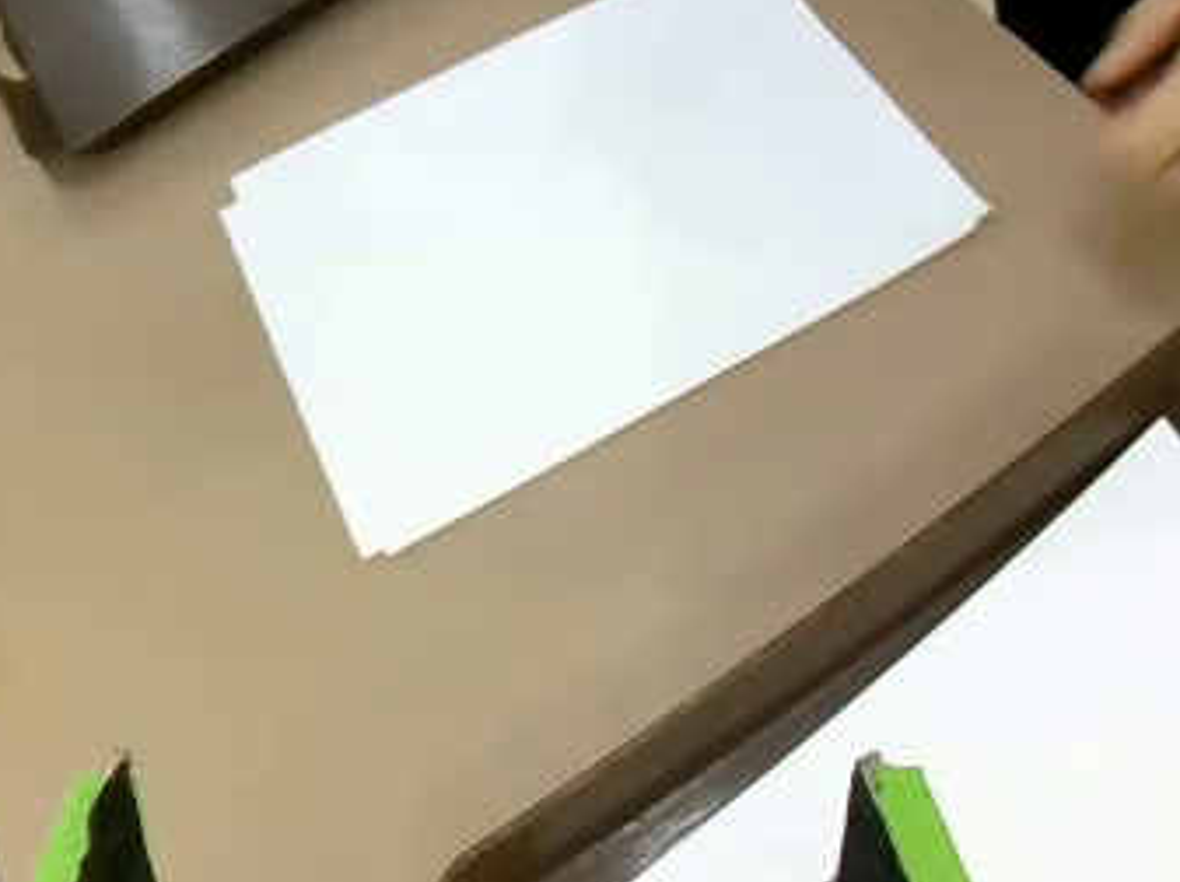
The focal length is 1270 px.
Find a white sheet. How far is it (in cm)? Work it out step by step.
Location: (533, 246)
Opposite edges: (288, 379), (862, 71)
Span in pixels = √((862 - 288)² + (379 - 71)²) = 651 px
Physical span ≈ 30.2 cm
Depth = focal length · physical span / span in pixels = 1270 · 30.2 / 651 = 58.9 cm
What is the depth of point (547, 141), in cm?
58.8
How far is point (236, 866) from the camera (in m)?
0.476
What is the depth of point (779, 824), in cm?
42.8
